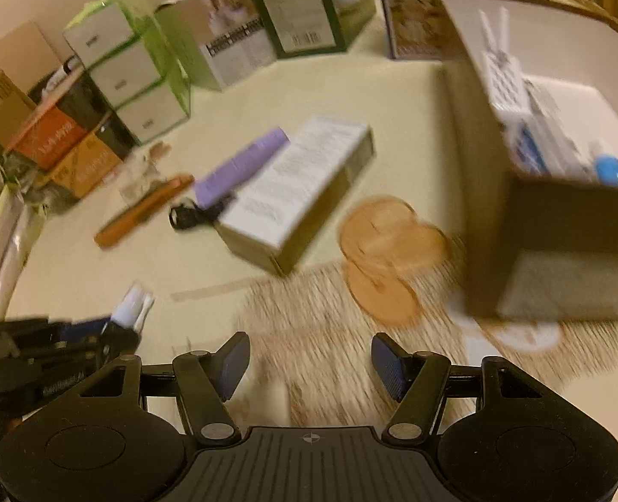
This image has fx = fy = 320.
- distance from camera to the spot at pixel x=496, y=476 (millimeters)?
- 38 millimetres
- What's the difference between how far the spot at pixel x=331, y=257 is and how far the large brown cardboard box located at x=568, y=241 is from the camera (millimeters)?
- 137 millimetres
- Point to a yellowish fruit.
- I can't see the yellowish fruit here.
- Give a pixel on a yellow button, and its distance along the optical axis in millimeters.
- I can't see the yellow button here.
